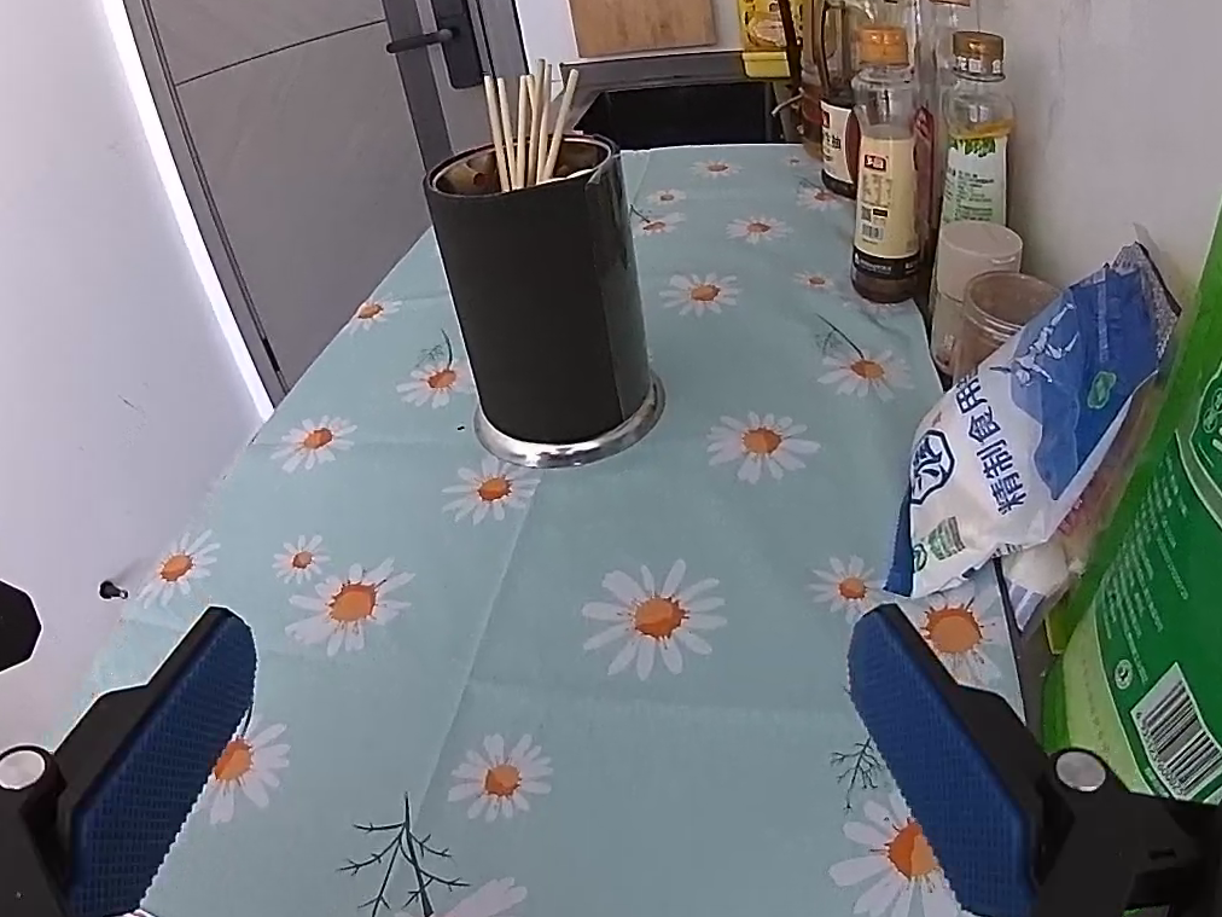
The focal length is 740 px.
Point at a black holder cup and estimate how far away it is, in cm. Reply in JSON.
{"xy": [539, 261], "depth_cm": 35.9}
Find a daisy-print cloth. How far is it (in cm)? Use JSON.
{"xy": [552, 784], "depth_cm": 26.6}
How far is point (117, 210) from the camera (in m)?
1.49
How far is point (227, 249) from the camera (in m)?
1.73
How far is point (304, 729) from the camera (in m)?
0.30
